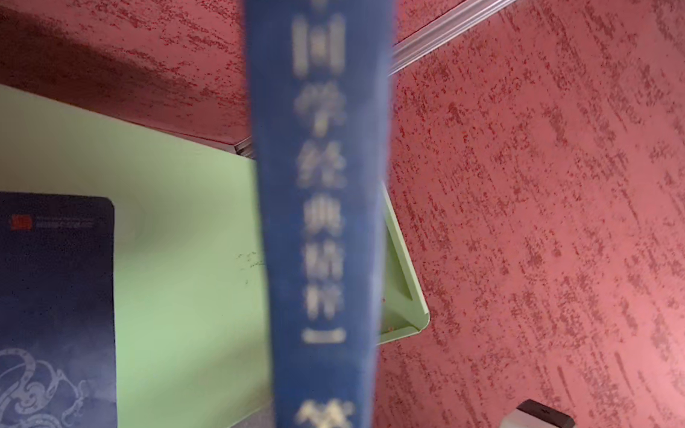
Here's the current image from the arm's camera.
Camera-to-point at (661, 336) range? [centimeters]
Approximately 65.3 cm
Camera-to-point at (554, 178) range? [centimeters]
Approximately 70.5 cm
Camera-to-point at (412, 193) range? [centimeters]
Approximately 80.0 cm
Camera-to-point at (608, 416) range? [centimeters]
Approximately 68.2 cm
